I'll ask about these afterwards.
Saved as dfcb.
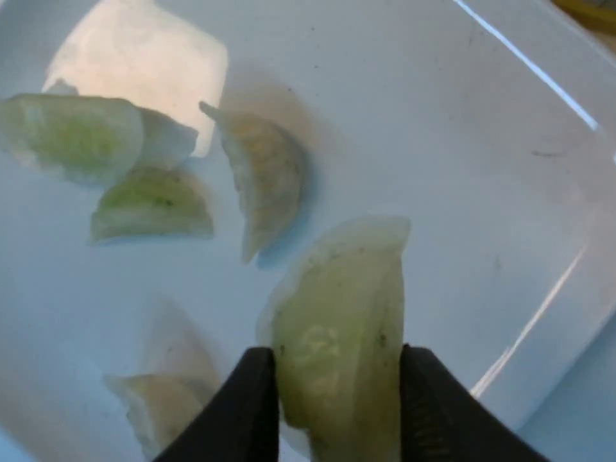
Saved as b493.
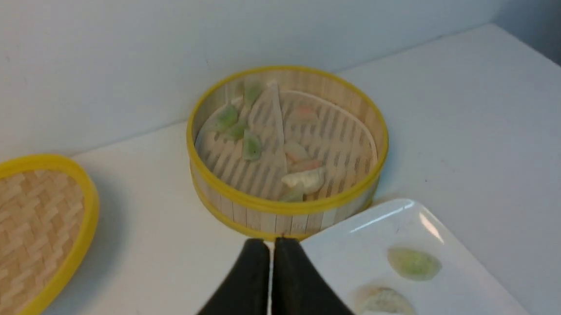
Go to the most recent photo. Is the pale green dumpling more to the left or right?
Right

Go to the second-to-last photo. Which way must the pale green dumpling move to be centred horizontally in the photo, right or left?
Right

